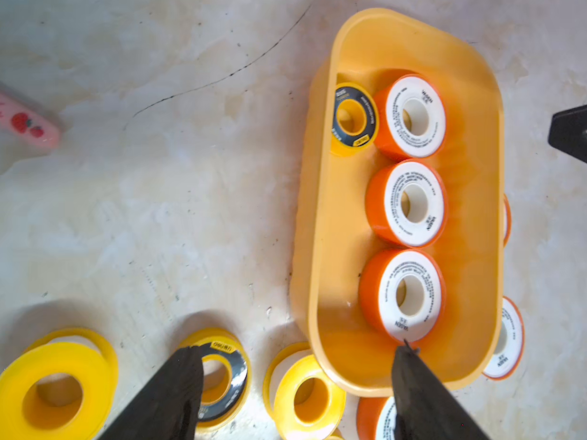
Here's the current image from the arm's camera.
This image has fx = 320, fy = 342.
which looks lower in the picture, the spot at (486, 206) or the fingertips the fingertips
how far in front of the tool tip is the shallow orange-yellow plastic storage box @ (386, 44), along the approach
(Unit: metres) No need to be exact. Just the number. 0.21
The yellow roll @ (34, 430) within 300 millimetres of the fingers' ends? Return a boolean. true
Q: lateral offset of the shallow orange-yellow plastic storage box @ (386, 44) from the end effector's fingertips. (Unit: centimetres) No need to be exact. right 8
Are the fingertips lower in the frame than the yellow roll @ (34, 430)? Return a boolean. false
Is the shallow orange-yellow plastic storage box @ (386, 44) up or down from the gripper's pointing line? up
